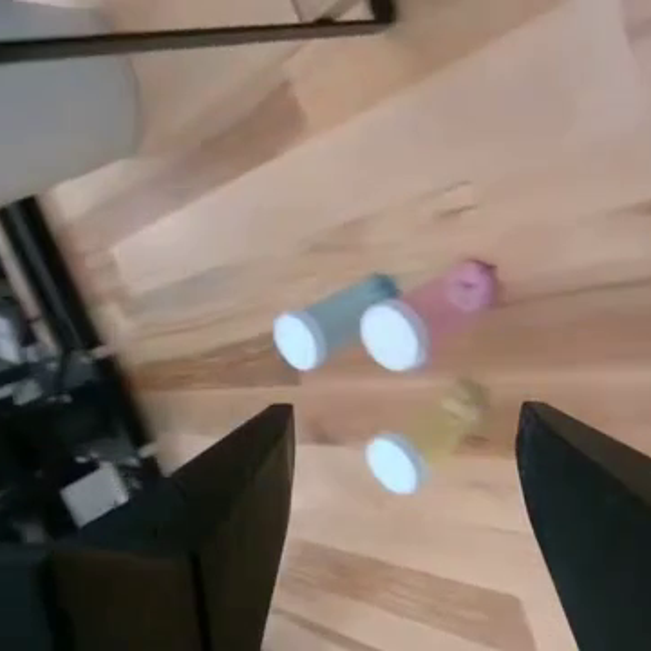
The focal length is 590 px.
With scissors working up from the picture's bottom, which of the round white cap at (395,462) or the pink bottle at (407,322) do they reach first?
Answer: the round white cap
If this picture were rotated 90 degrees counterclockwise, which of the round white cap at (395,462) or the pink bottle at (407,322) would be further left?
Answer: the pink bottle
